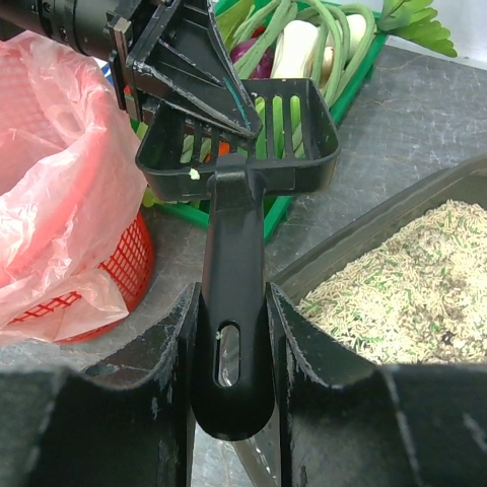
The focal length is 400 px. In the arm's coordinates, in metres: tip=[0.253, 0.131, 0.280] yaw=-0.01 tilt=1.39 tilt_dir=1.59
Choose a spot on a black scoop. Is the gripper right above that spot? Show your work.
Black scoop: pixel (231, 223)
Going straight down, the gripper lands at: (231, 292)
Offset right in the image ~ 0.001 m
Offset up in the image ~ 0.027 m
Image right, in the arm's axes = (cos(yaw), sin(yaw)) = (cos(-0.01), sin(-0.01)) = (1.000, -0.010)
Image up, in the arm's axes = (-sin(yaw), cos(yaw)) = (0.010, 1.000)
Move = offset right * image right + offset up * image up = 0.001 * (1.000, -0.010) + 0.027 * (0.010, 1.000) = (0.001, 0.027) m
Target = tip + move = (0.253, 0.131) + (0.001, 0.027) = (0.254, 0.158) m
Distance to move = sqrt(0.001**2 + 0.027**2) = 0.027 m
Lined up (within 0.02 m)? 0.027 >= 0.02, so no
